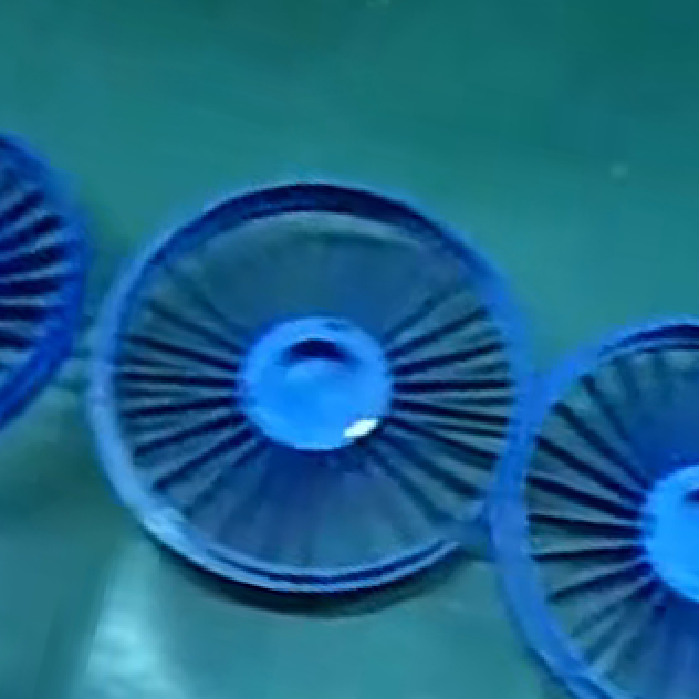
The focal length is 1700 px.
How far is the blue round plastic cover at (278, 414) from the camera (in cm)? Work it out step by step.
Edge pixels: (88, 393), (521, 393)
Physical span: about 8.9 cm
Span in the image = 521 - 88 = 433 px
Depth = focal length * physical span / span in the image = 1700 * 8.9 / 433 = 34.9 cm
